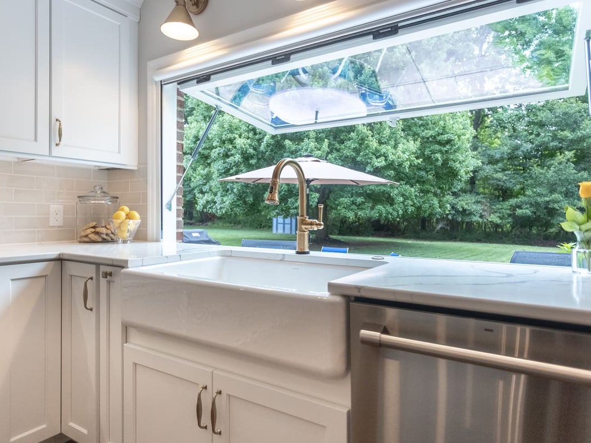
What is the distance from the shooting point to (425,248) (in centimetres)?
171

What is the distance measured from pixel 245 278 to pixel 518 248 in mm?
1145

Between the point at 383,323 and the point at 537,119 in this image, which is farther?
the point at 537,119

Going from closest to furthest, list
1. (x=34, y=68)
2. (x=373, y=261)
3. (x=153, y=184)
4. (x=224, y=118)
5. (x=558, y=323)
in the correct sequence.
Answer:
(x=558, y=323)
(x=373, y=261)
(x=34, y=68)
(x=153, y=184)
(x=224, y=118)

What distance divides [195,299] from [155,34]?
180 centimetres

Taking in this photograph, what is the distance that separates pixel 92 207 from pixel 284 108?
128 cm

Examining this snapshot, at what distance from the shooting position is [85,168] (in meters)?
2.33

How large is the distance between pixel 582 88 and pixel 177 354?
1.73 metres

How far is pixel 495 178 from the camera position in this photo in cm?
157

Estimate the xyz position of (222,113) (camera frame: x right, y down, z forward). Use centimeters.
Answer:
(-55, -81, 286)

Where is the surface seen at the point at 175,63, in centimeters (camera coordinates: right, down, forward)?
(-67, -88, 212)

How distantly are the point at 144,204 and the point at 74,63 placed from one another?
2.71 ft

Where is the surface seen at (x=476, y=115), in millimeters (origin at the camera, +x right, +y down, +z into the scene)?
(775, -456, 1672)

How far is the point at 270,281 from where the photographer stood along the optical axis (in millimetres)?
1690

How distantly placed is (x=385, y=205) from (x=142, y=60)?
1681mm

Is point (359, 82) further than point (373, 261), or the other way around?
point (359, 82)

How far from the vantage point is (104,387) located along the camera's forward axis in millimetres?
1523

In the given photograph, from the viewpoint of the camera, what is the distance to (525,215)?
59.9 inches

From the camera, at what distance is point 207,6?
1.99 meters

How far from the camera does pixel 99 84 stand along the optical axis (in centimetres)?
210

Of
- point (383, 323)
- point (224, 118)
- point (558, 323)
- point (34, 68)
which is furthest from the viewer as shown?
point (224, 118)

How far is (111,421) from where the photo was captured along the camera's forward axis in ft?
4.93

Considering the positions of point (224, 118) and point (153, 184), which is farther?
point (224, 118)
